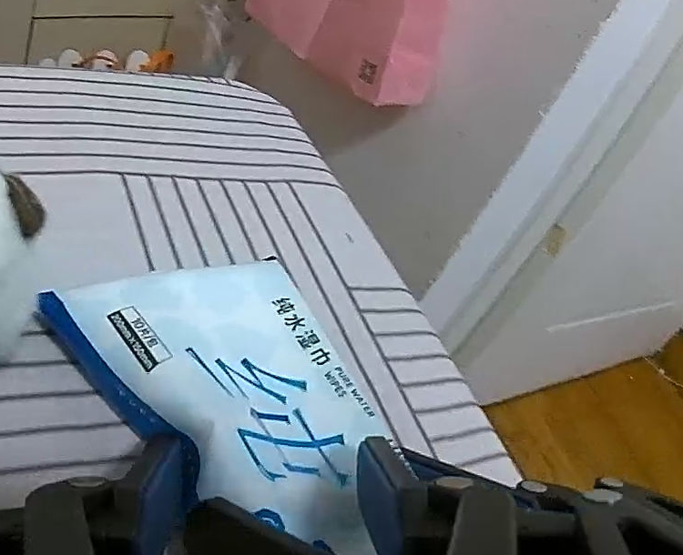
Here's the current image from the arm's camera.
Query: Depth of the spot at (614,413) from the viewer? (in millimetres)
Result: 1347 mm
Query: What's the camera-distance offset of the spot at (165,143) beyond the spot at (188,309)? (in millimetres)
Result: 81 mm
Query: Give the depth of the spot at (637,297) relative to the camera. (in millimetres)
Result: 1152 mm
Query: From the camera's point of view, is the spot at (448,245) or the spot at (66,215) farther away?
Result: the spot at (448,245)
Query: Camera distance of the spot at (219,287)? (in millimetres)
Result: 188 mm
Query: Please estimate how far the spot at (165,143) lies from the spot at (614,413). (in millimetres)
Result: 1314 mm
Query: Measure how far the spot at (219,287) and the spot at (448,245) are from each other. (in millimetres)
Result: 641 mm
